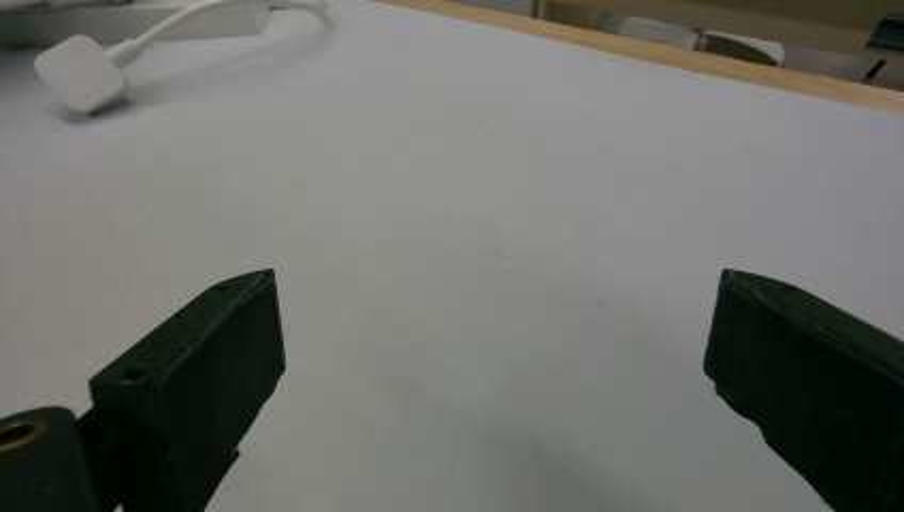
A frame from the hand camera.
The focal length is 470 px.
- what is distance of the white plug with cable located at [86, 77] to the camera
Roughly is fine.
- 11 inches
